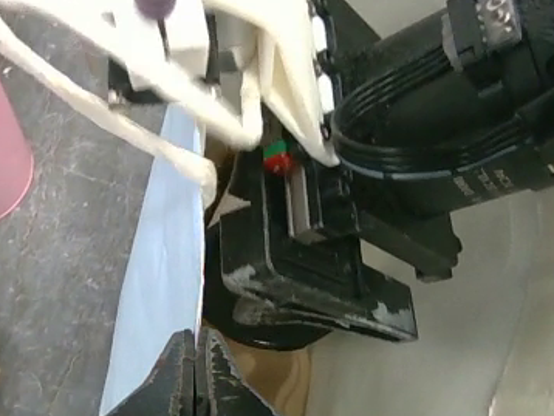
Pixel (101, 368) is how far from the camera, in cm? I'd estimate 39.7cm.
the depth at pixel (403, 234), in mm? Estimated at 182mm.
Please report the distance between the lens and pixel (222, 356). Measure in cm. Roughly 12.1cm from the viewpoint.
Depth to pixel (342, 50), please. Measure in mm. Roughly 181mm from the viewpoint.
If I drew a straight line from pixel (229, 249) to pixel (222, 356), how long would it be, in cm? They're about 5.4cm apart.
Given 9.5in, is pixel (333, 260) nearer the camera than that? Yes.
